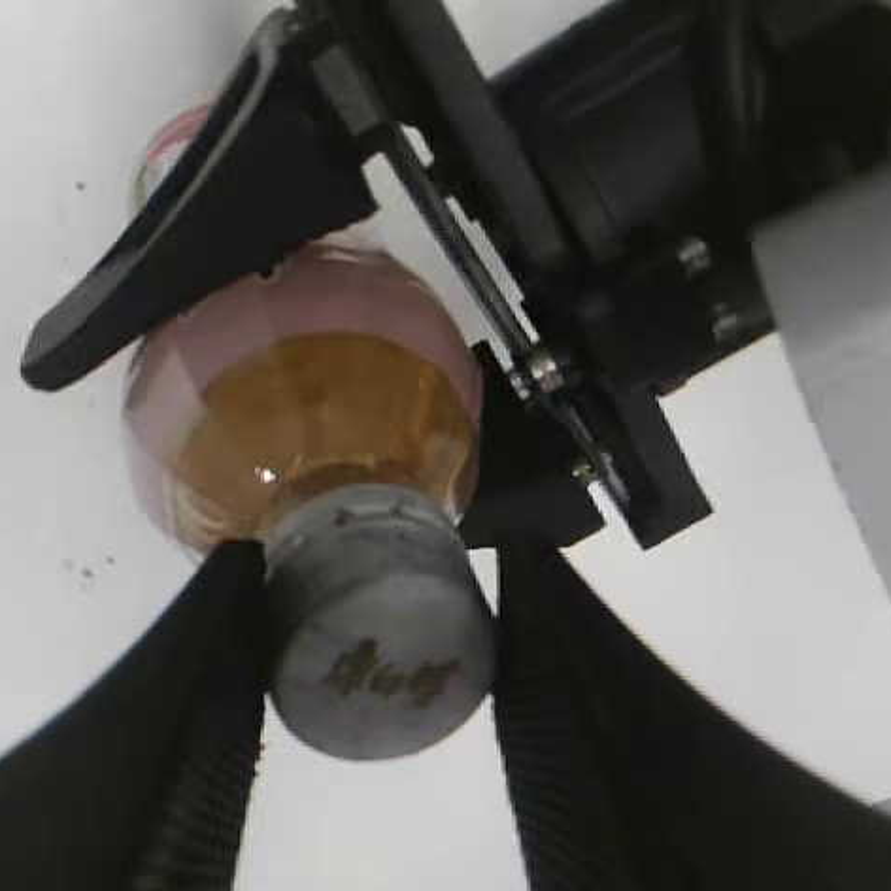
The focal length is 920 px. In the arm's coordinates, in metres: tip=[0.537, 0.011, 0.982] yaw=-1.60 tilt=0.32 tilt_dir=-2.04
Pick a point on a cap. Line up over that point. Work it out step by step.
Cap: pixel (380, 646)
Spot straight below the gripper: (384, 612)
Error right in the picture ≈ -0.004 m
Error up in the picture ≈ 0.006 m (as if seen from straight overhead; perspective puts the point's pixel below the landing spot)
Picture right, in the arm's axes = (cos(yaw), sin(yaw)) = (cos(-1.60), sin(-1.60)) = (-0.029, -1.000)
Picture up, in the arm's axes = (-sin(yaw), cos(yaw)) = (1.000, -0.029)
Move = error right * picture right + error up * picture up = -0.004 * (-0.029, -1.000) + 0.006 * (1.000, -0.029) = (0.006, 0.004) m
New position = tip + move = (0.537, 0.011) + (0.006, 0.004) = (0.543, 0.015) m
Length of the move = sqrt(0.006^2 + 0.004^2) = 0.007 m
Already lined up (within 0.02 m)? 0.007 < 0.02, so yes
